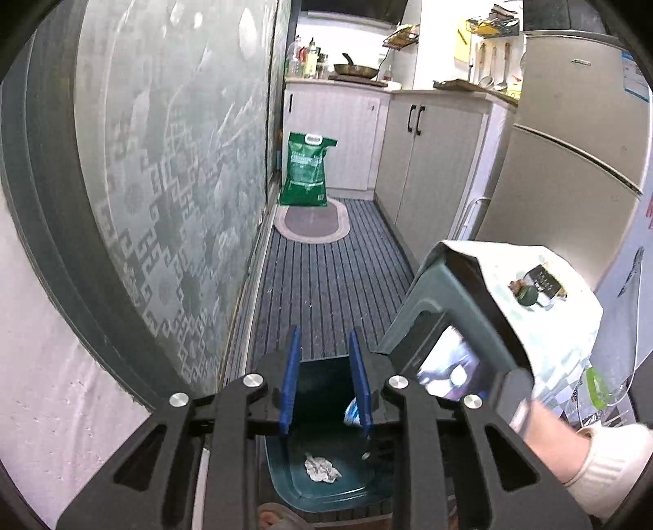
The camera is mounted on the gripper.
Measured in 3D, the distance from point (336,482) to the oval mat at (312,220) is one thousand one hundred thirty-two millimetres.
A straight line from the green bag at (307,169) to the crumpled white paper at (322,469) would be one thousand three hundred twenty-five millimetres long.
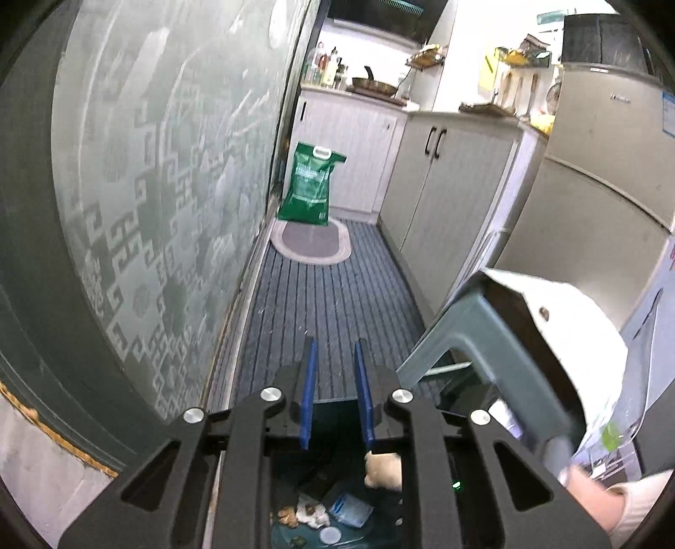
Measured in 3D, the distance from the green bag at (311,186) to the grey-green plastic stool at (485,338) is one thousand one hundred eighty-seven millimetres.
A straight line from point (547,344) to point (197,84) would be four hundred twenty-seven millimetres long.
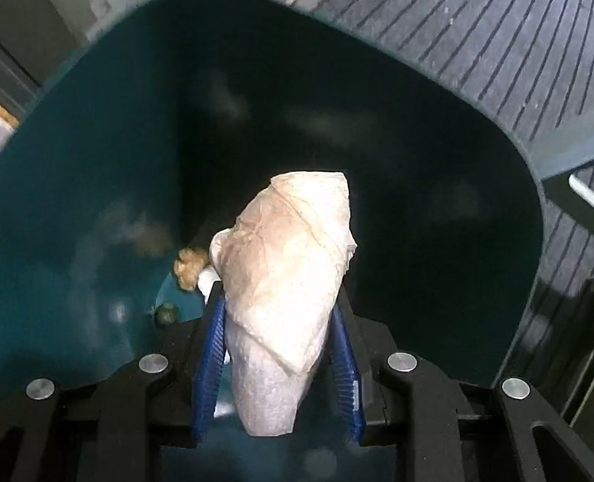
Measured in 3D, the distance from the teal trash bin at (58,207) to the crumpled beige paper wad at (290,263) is one hundred fifty-five millimetres.
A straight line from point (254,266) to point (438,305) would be one hundred forty millimetres long.
